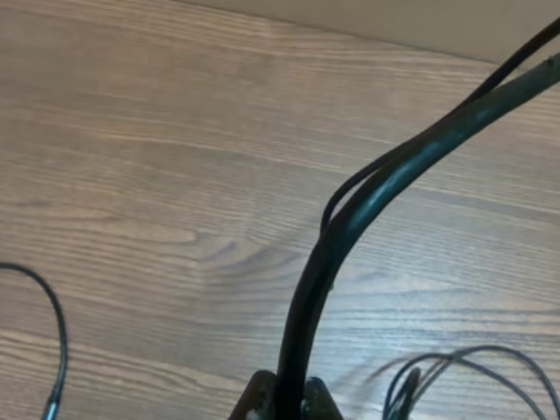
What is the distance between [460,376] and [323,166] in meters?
0.236

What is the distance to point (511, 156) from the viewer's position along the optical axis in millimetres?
510

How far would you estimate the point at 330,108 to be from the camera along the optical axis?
52.2 cm

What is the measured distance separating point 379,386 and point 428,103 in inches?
11.47

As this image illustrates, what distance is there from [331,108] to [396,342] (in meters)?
0.243

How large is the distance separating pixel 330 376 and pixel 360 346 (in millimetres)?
38

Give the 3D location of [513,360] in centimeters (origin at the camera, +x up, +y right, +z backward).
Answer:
(-13.9, 21.5, -44.9)

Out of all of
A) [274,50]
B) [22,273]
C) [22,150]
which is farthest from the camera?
[274,50]

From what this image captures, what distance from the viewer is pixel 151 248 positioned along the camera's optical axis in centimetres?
47.6

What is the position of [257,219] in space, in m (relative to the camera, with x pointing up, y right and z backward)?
(-0.009, -0.021, -0.486)

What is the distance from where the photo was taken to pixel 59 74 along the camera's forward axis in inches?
20.84

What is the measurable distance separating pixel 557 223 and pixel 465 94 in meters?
0.164

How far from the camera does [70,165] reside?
0.499m

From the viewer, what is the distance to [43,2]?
1.821 feet

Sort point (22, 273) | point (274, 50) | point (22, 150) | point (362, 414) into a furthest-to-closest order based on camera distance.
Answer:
point (274, 50) → point (22, 150) → point (22, 273) → point (362, 414)

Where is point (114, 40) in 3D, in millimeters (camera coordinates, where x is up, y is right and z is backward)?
(180, -176, -542)

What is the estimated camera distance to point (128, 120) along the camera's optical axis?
514mm

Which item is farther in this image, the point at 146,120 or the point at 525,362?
the point at 146,120

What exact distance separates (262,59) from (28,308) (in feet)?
1.102

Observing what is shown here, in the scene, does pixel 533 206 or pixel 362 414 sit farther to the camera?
pixel 533 206

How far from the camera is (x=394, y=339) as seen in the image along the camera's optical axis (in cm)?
45.4

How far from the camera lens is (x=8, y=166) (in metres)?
0.499

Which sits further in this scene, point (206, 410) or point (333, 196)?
point (333, 196)
